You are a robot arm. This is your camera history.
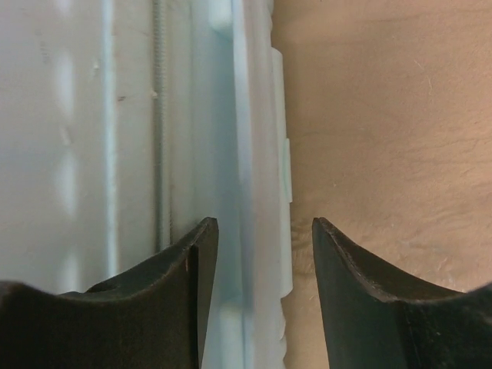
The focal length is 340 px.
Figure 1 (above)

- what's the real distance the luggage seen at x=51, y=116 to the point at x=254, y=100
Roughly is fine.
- 3 inches
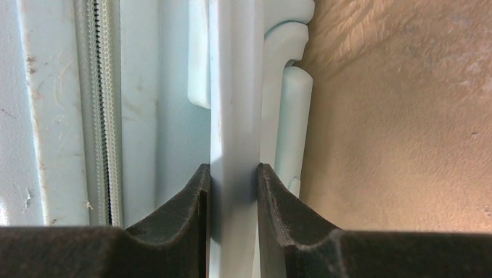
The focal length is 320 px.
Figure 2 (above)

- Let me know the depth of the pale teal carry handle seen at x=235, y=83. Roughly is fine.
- 5 inches
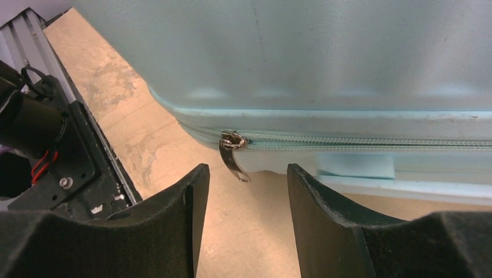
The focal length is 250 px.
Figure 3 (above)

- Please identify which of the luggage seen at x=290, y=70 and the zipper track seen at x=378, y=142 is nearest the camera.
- the luggage
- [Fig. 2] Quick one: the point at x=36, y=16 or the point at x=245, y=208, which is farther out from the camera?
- the point at x=245, y=208
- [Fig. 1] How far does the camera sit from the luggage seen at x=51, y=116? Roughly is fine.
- 4 inches
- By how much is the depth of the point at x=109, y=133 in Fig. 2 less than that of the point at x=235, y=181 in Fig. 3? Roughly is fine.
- 5 inches
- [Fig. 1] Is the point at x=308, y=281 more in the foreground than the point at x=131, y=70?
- no
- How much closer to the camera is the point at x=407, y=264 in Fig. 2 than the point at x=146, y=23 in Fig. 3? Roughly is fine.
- 2 inches
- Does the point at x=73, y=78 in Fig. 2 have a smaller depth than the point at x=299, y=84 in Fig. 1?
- yes
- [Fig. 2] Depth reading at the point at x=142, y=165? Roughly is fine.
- 5 inches
